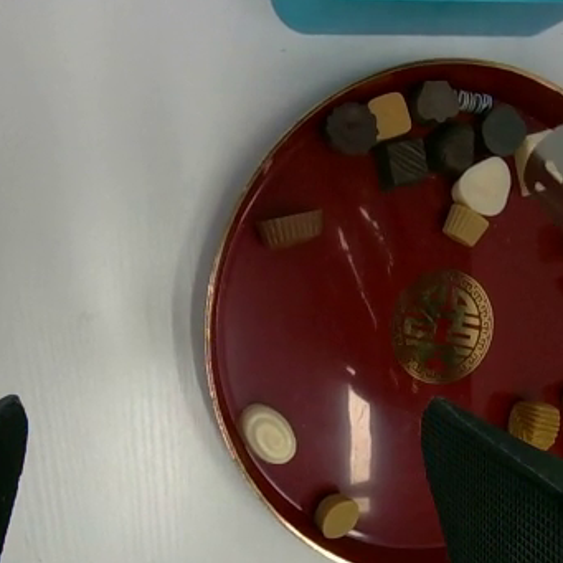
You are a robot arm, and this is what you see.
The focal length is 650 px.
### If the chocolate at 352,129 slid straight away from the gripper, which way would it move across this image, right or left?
right

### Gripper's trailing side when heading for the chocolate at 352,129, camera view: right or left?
left

